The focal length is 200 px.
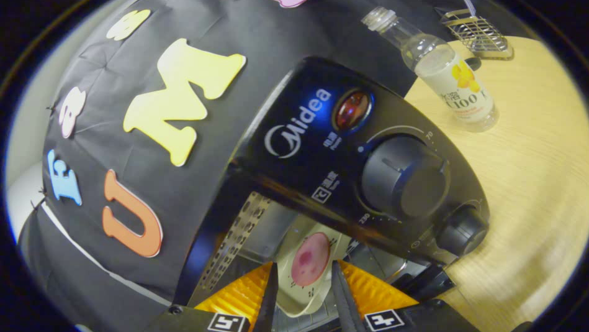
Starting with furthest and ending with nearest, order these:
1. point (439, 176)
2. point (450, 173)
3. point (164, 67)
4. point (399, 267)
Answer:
1. point (164, 67)
2. point (399, 267)
3. point (450, 173)
4. point (439, 176)

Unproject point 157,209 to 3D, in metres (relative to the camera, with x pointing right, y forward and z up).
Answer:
(-0.386, 0.452, -0.125)

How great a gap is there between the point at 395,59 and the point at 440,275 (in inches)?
19.98

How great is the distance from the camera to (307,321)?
180mm

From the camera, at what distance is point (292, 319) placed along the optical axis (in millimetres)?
202

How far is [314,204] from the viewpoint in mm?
77

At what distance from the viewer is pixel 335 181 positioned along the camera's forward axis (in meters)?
0.07

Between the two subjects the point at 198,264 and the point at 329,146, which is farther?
the point at 198,264

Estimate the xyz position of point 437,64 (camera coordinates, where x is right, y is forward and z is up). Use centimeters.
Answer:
(13.4, 13.0, 11.5)

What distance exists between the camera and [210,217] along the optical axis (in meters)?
0.09

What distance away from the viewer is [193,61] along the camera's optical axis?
0.38 metres

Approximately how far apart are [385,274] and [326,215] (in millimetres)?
133

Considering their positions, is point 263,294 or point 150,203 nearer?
point 263,294

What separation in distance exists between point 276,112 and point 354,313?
4.04 inches

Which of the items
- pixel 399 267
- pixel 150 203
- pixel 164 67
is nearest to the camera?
pixel 399 267

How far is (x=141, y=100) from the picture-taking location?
391mm

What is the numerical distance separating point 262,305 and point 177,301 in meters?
0.10

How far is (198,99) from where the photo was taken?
0.41 m

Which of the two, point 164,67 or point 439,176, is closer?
point 439,176

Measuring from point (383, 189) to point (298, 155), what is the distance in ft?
0.11

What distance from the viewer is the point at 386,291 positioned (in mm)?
80

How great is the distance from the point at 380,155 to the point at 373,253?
0.539ft

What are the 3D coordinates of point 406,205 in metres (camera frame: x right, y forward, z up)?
(0.038, 0.060, -0.015)
